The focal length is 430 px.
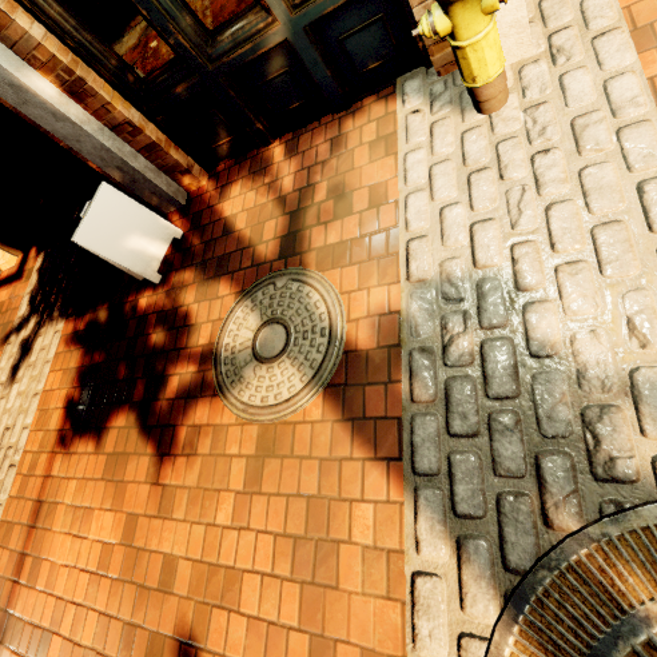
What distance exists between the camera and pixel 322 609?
2.08m

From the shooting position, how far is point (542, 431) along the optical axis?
1881 millimetres

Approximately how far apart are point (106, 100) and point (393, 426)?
10.4 ft

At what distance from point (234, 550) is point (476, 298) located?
1907 mm

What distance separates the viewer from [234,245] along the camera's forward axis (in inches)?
134

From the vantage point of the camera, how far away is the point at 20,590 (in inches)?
126

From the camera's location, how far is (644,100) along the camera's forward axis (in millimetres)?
2175

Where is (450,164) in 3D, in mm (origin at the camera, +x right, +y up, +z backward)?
(722, 989, -2605)

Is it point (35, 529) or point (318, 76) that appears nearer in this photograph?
point (318, 76)

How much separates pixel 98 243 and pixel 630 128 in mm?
3552

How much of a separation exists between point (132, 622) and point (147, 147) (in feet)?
11.6

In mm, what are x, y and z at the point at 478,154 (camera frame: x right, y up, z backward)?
(862, 1020, -2533)

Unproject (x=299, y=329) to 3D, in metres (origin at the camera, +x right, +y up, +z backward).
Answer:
(-0.19, 0.00, -2.69)

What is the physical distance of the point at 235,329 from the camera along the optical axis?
2975 millimetres

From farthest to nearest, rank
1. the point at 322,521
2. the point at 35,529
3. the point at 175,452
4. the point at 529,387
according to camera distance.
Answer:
the point at 35,529, the point at 175,452, the point at 322,521, the point at 529,387

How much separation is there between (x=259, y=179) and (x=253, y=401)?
1.94 metres

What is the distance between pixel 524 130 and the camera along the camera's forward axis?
2444 millimetres

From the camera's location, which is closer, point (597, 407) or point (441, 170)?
point (597, 407)

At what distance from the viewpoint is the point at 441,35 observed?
2.19m

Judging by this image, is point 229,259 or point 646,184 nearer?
point 646,184

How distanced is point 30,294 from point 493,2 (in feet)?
18.3

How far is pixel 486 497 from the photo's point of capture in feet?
6.21

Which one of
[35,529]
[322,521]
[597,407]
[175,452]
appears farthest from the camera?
[35,529]
